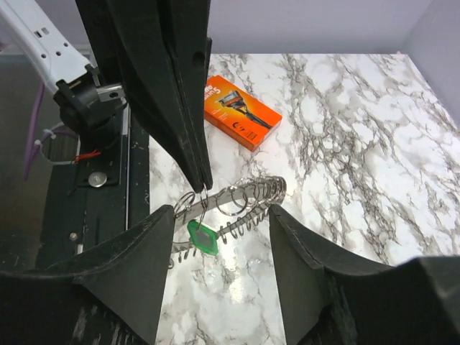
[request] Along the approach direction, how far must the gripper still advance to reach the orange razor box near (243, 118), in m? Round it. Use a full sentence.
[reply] The gripper's remaining advance to be level with the orange razor box near (243, 118) is 0.37 m.
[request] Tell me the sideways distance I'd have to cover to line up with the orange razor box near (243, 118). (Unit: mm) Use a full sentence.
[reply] Centering the tool tip on the orange razor box near (243, 118) calls for a sideways translation of 32 mm to the right.
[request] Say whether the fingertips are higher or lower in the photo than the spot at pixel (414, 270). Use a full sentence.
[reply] The fingertips are higher in the photo.
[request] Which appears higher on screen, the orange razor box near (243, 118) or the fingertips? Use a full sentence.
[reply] The orange razor box near (243, 118) is higher in the camera image.
